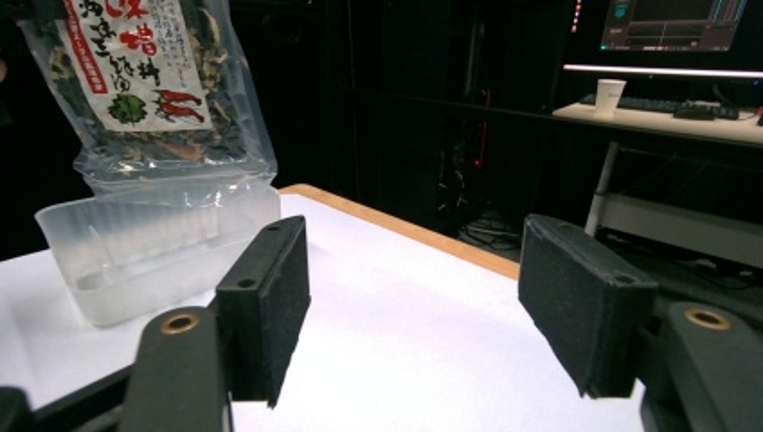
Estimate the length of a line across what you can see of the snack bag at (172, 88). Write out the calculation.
Real span ≈ 17.3 cm
Opposite edges: (70, 120), (247, 66)
Span in pixels = √((247 - 70)² + (120 - 66)²) = 185 px
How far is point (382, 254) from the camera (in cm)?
53.3
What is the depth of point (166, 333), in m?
0.07
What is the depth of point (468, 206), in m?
2.20
